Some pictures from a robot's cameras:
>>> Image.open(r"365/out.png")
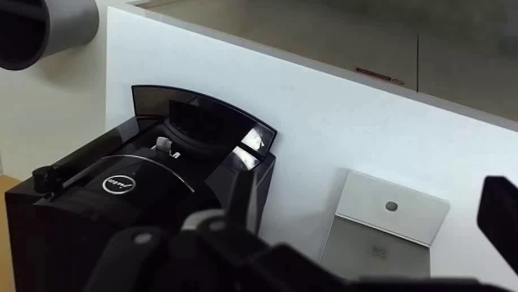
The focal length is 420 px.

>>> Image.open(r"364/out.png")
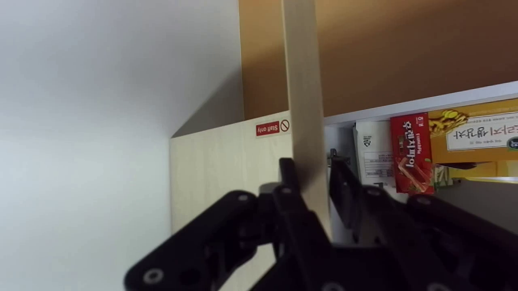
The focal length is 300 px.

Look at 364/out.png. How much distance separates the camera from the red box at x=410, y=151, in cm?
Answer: About 47.9cm
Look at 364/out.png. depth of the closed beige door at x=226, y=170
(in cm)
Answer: About 71.1cm
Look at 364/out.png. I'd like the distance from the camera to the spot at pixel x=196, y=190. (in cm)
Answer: About 82.0cm
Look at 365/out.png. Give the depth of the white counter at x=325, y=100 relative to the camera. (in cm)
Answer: About 69.2cm
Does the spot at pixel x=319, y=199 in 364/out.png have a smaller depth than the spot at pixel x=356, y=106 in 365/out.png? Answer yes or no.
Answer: Yes
